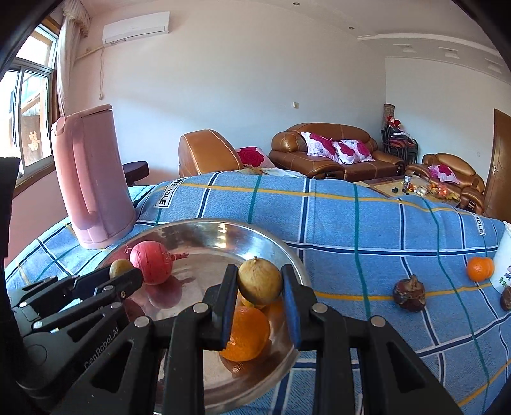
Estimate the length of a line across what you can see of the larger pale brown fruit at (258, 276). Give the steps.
True size ≈ 3.0 cm
Opposite edges: (253, 257), (266, 306)
Size in the image = √((266 − 253)² + (306 − 257)²) = 51 px
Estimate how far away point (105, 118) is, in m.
0.206
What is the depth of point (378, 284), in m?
0.195
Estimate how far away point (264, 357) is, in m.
0.131
